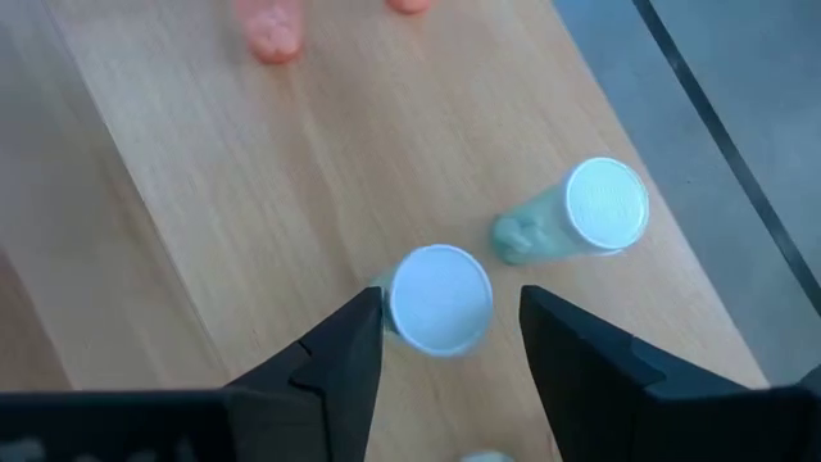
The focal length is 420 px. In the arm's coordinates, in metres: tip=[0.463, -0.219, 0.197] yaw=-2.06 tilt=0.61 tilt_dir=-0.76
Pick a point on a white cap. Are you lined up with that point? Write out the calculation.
White cap: at (440, 299)
Going straight down, the gripper lands at: (459, 302)
Gap right in the picture ≈ -0.007 m
Gap up in the picture ≈ 0.001 m
Picture right, in the arm's axes = (cos(yaw), sin(yaw)) = (cos(-2.06), sin(-2.06)) = (-0.470, -0.883)
Picture up, in the arm's axes = (-sin(yaw), cos(yaw)) = (0.883, -0.470)
Move = gap right * picture right + gap up * picture up = -0.007 * (-0.470, -0.883) + 0.001 * (0.883, -0.470) = (0.004, 0.006) m
Target = tip + move = (0.463, -0.219) + (0.004, 0.006) = (0.467, -0.213) m
Length of the move = sqrt(0.004^2 + 0.006^2) = 0.007 m
Lined up (within 0.02 m)? 0.007 < 0.02, so yes
